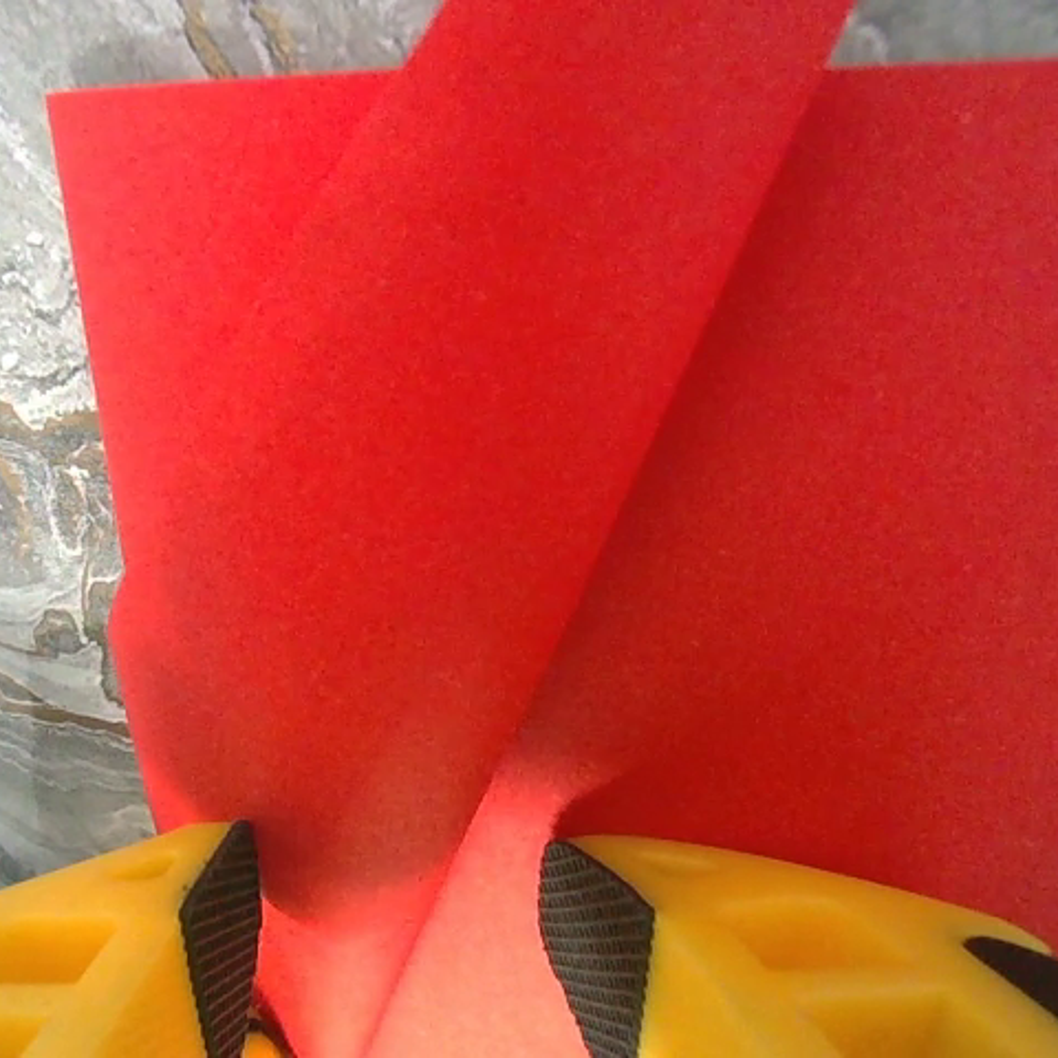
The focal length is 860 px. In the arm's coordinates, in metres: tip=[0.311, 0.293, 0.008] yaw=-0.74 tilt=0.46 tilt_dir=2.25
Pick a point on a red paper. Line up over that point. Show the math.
Red paper: at (371, 468)
Where the gripper would land: (420, 855)
Offset right in the picture: about -0.002 m
Offset up in the picture: about 0.045 m
Picture right, in the arm's axes = (cos(yaw), sin(yaw)) = (cos(-0.74), sin(-0.74)) = (0.738, -0.674)
Picture up, in the arm's axes = (-sin(yaw), cos(yaw)) = (0.674, 0.738)
Move = offset right * picture right + offset up * picture up = -0.002 * (0.738, -0.674) + 0.045 * (0.674, 0.738) = (0.029, 0.035) m
Target = tip + move = (0.311, 0.293) + (0.029, 0.035) = (0.340, 0.328) m
Distance to move = sqrt(0.029^2 + 0.035^2) = 0.045 m
Lined up already (within 0.02 m)? 0.045 >= 0.02, so no
